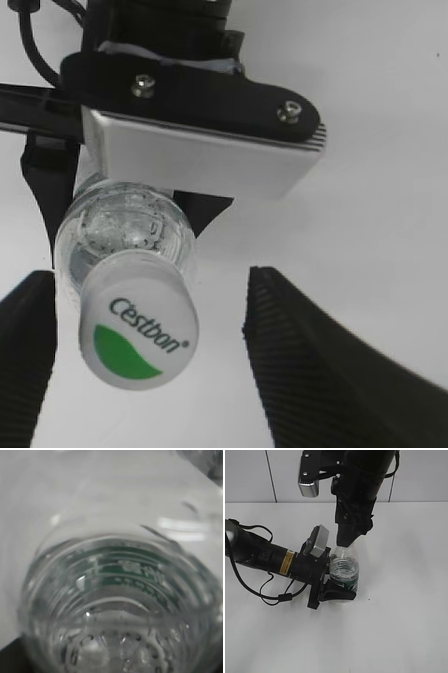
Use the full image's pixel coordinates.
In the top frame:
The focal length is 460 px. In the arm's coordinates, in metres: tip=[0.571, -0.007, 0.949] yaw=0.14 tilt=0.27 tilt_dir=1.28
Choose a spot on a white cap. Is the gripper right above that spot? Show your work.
White cap: pixel (137, 331)
Going straight down, the gripper lands at: (155, 302)
Offset right in the image ≈ -0.006 m
Offset up in the image ≈ -0.004 m
Image right, in the arm's axes = (cos(yaw), sin(yaw)) = (cos(0.14), sin(0.14)) = (0.990, 0.140)
Image up, in the arm's axes = (-sin(yaw), cos(yaw)) = (-0.140, 0.990)
Move = offset right * image right + offset up * image up = -0.006 * (0.990, 0.140) + (-0.004) * (-0.140, 0.990) = (-0.005, -0.005) m
New position = tip + move = (0.571, -0.007) + (-0.005, -0.005) = (0.566, -0.012) m
Length of the move = sqrt((-0.005)^2 + (-0.005)^2) = 0.007 m
Lined up (within 0.02 m)? 0.007 < 0.02, so yes
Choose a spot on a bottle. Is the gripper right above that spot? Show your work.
Bottle: pixel (123, 230)
Going straight down, the gripper lands at: (155, 302)
Offset right in the image ≈ -0.004 m
Offset up in the image ≈ 0.007 m
Image right, in the arm's axes = (cos(yaw), sin(yaw)) = (cos(0.14), sin(0.14)) = (0.990, 0.140)
Image up, in the arm's axes = (-sin(yaw), cos(yaw)) = (-0.140, 0.990)
Move = offset right * image right + offset up * image up = -0.004 * (0.990, 0.140) + 0.007 * (-0.140, 0.990) = (-0.005, 0.006) m
New position = tip + move = (0.571, -0.007) + (-0.005, 0.006) = (0.566, -0.001) m
Length of the move = sqrt((-0.005)^2 + 0.006^2) = 0.008 m
Lined up (within 0.02 m)? 0.008 < 0.02, so yes
